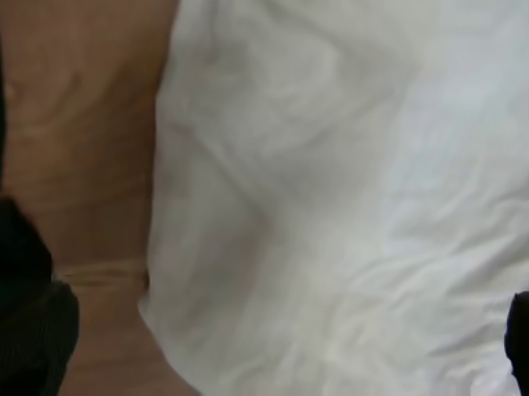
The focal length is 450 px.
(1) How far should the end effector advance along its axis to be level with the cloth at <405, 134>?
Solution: Roughly 19.3 centimetres.
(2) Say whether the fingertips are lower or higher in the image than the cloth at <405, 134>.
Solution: Lower.
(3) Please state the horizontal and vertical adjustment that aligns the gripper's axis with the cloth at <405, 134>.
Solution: Right: 7.0 centimetres; down: 4.6 centimetres.
